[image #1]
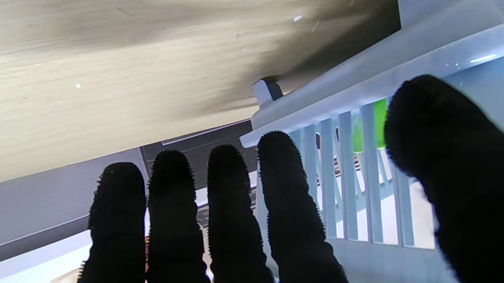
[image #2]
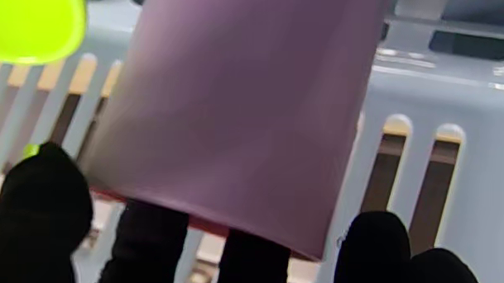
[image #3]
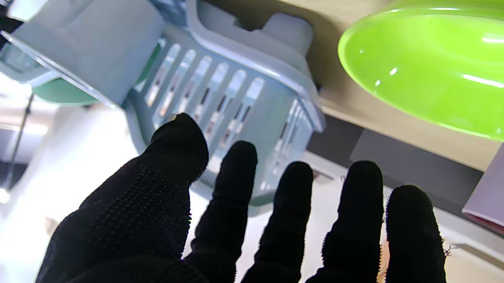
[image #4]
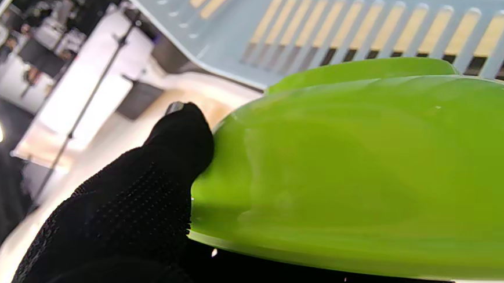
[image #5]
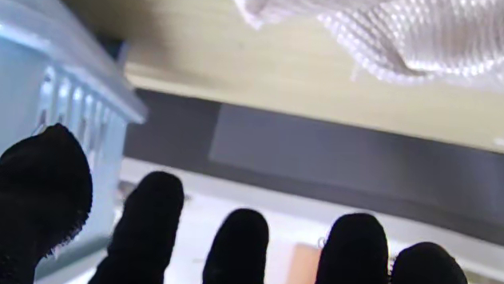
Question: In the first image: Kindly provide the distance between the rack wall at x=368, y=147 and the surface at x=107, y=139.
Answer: roughly 31.7 cm

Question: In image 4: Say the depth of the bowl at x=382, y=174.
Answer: 9.2 cm, roughly.

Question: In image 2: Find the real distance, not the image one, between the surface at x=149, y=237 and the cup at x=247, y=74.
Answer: roughly 5.0 cm

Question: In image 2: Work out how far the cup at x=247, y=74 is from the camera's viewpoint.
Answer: I'd estimate 10.7 cm.

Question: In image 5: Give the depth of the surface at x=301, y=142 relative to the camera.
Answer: Close to 56.0 cm.

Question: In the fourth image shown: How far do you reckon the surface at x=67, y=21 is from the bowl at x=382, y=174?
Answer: ~368.9 cm

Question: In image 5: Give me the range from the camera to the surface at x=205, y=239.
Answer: Looks like 56.2 cm.

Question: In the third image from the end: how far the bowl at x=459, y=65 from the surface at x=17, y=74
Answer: approx 47.3 cm

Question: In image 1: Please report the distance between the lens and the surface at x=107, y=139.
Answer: Close to 38.0 cm.

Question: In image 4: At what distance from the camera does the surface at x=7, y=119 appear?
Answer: Somewhere near 403.2 cm.

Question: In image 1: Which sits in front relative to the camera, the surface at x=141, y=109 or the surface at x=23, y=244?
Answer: The surface at x=141, y=109.

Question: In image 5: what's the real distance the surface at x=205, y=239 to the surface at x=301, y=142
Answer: Estimated: 17.2 cm.

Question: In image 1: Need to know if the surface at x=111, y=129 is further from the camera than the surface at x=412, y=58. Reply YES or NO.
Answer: YES

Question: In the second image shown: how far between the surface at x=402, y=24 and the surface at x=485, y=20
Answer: Roughly 2.8 cm.

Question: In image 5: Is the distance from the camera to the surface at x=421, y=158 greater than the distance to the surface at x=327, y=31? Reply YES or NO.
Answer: YES

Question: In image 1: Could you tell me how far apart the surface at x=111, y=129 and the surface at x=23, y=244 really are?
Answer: 30.3 cm or so.

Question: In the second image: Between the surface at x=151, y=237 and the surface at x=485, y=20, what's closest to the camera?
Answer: Should be the surface at x=151, y=237.

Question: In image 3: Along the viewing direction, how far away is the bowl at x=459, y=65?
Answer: Approximately 19.3 cm.

